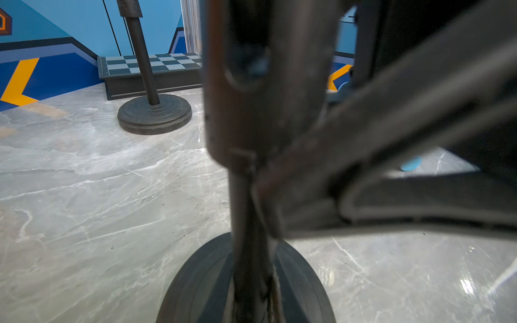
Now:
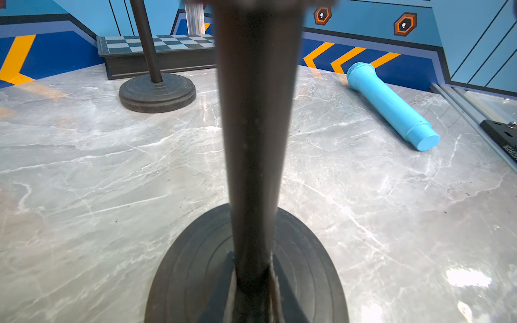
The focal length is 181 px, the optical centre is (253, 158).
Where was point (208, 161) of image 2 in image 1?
[201, 184]
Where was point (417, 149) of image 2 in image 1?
[401, 169]
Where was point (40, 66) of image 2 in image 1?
[43, 87]
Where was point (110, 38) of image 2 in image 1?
[110, 58]
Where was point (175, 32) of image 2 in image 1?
[173, 50]
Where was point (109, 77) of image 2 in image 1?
[108, 98]
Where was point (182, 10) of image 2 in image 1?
[181, 29]
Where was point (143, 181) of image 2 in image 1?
[139, 206]
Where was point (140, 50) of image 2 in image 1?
[139, 72]
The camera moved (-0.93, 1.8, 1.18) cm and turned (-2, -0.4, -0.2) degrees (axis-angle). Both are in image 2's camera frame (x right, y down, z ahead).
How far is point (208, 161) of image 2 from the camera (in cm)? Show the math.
Match in image 1: (201, 184)
Lens distortion: small
With the camera's turn undone = (201, 184) rotated by (2, 0.4, 0.2) degrees = (203, 177)
Disparity in y = 177 - 161 = 16 px
Pixels from centre = 177 - 158 = 19 px
Depth = (focal length × move down - pixels from centre × move ahead) / disparity = (181 × 1.8 - 19 × 1.18) / 16 = (325.8 - 22.42) / 16 = 303.38 / 16 = 19.0 cm
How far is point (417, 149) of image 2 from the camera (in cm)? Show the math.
Match in image 1: (401, 169)
Lens distortion: small
With the camera's turn undone = (401, 169) rotated by (2, 0.4, 0.2) degrees = (403, 163)
Disparity in x = 403 - 417 = -14 px
Pixels from centre = 403 - 253 = 150 px
Depth = (focal length × move right - pixels from centre × move ahead) / disparity = (181 × (-0.93) - 150 × 1.18) / (-14) = (-168.33 - 177) / (-14) = -345.33 / (-14) = 24.7 cm
